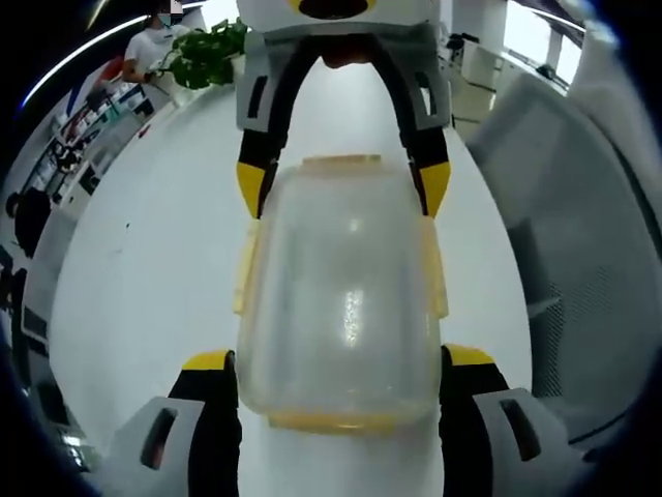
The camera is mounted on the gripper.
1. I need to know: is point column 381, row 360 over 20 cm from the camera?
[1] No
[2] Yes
[1] No
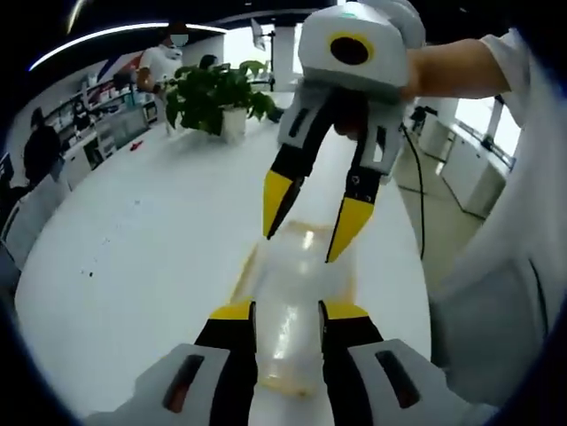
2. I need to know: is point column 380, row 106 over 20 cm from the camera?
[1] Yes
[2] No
[2] No
